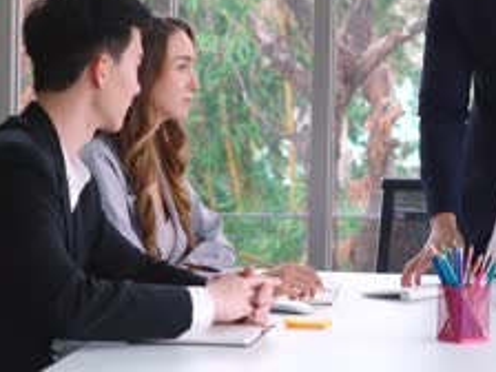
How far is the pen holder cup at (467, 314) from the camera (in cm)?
282.4
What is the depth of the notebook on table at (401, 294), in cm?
335.7
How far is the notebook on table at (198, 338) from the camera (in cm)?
277.9
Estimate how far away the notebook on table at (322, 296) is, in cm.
330.3
